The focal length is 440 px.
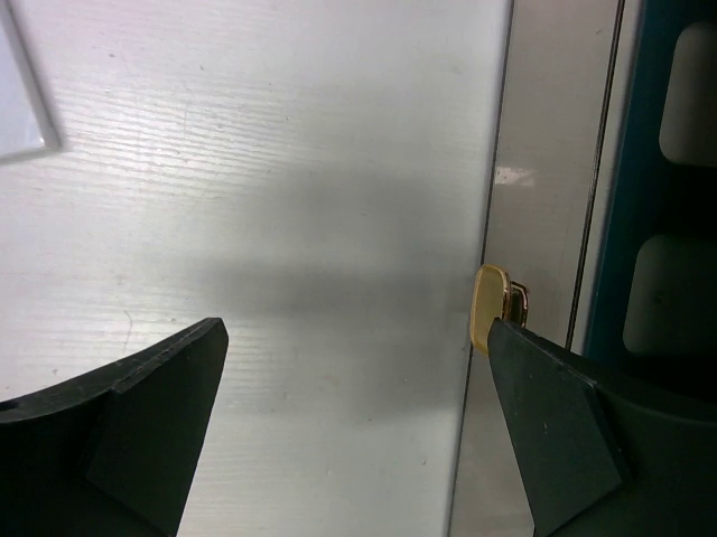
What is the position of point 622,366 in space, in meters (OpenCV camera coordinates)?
(0.155, 0.058, 0.252)

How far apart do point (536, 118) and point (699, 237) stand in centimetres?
12.1

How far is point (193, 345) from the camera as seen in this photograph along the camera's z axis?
0.121 metres

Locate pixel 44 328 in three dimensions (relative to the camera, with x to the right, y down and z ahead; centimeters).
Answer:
(-14.0, 2.8, 19.7)

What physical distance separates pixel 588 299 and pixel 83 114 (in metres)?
0.266

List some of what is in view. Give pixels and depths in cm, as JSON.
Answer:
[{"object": "grey panel", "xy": [548, 168], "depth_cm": 22.6}]

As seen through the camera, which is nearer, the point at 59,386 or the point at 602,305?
the point at 59,386

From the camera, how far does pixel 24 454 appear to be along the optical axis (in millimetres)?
61

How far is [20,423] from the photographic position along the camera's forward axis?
0.061 m

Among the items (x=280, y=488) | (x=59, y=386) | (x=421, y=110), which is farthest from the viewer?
(x=280, y=488)

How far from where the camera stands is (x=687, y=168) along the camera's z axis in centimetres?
23.5

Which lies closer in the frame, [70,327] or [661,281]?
[70,327]

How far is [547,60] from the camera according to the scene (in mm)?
216

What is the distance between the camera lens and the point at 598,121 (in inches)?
8.92

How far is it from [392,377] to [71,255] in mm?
164

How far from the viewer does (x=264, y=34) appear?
19.2cm

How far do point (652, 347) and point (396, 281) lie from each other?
160 mm

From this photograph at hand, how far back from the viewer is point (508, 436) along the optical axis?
25.2 cm
